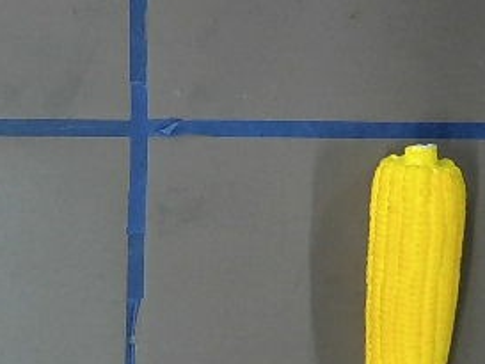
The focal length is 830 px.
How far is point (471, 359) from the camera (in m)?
0.493
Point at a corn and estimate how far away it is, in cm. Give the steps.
Pixel: (416, 210)
Edges: (366, 306), (453, 311)
Size in the image = sqrt((453 - 366)^2 + (311 - 306)^2) = 87 px
Real size: about 4.6 cm
Distance from the camera = focal length * real size / size in the image = 830 * 4.6 / 87 = 43.9 cm
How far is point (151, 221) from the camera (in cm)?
48.3
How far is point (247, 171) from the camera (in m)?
0.481
